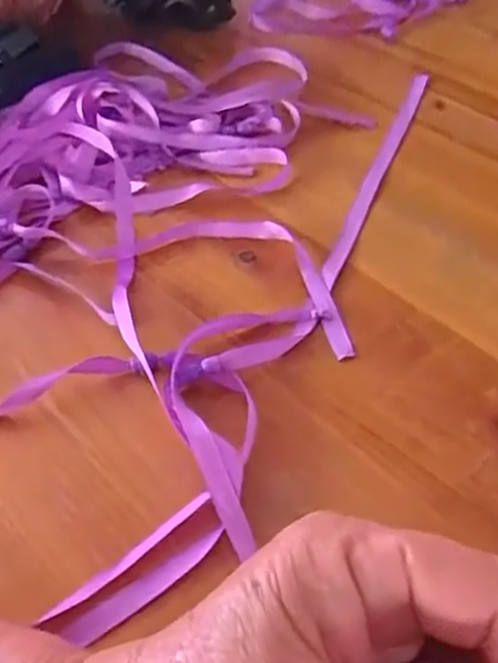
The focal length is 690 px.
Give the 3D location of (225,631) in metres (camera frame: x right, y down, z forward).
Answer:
(-0.005, 0.066, 0.148)

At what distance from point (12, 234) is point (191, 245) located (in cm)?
9.8

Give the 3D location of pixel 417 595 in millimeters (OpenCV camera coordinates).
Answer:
(38, 59, 151)

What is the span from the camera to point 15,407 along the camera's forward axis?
0.312 metres

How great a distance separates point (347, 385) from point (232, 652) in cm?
18.2

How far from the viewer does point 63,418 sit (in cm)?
31.7

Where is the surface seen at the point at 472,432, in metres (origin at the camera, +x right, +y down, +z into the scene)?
(0.096, 0.043, 0.293)

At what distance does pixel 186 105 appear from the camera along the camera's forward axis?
46.4 cm

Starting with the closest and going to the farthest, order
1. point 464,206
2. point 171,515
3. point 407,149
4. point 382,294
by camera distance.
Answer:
point 171,515 → point 382,294 → point 464,206 → point 407,149

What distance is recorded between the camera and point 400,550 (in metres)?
0.154

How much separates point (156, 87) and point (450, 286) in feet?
0.796

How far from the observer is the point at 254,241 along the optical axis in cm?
37.8

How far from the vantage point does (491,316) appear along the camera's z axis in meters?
0.335

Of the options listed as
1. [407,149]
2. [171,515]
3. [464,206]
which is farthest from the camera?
[407,149]

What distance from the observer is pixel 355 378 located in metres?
0.316

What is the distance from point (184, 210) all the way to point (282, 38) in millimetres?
214

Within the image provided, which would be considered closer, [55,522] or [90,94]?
[55,522]

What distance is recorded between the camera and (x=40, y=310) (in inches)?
14.36

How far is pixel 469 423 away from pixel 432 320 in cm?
6.1

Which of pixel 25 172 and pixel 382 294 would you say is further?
pixel 25 172

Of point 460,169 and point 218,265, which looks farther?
point 460,169

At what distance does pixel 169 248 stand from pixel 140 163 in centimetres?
8.0

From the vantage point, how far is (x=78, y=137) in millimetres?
425
